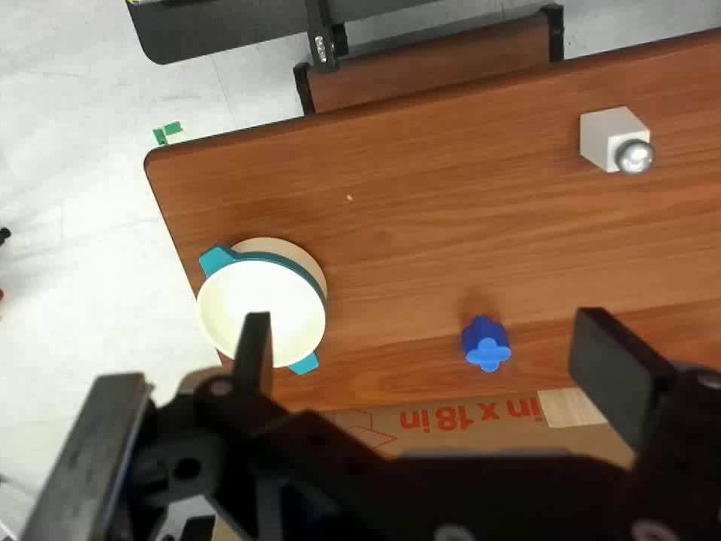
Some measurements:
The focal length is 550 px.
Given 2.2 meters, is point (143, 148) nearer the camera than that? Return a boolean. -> True
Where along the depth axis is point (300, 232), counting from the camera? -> ~0.546 meters
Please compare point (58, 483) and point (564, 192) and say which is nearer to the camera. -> Point (58, 483)
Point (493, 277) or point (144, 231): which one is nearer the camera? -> Point (493, 277)
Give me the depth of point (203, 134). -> ~1.257 meters
